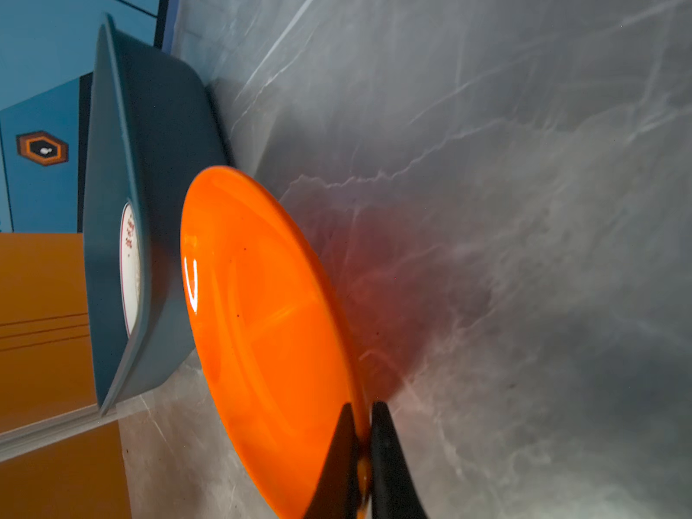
The Euclidean distance from the orange plate at pixel (250, 313) to the spot at pixel (179, 41) measures 34.1 cm.
The Euclidean distance from the spot at pixel (625, 325) to the spot at pixel (656, 139) measures 4.7 cm.
The Euclidean distance from the spot at pixel (318, 68) to the spot at pixel (29, 403) measures 96.7 cm.
The nearer to the camera, of the orange plate at pixel (250, 313) and the spot at pixel (179, 41), is the orange plate at pixel (250, 313).
The camera is separated from the spot at pixel (656, 139) by 6.9 cm.
Seen from the camera, the spot at pixel (650, 350) lies at a depth of 7.3 cm.
In camera coordinates, the spot at pixel (318, 68) has a depth of 16.3 cm.
The spot at pixel (625, 325) lies at roughly 7.6 cm from the camera.
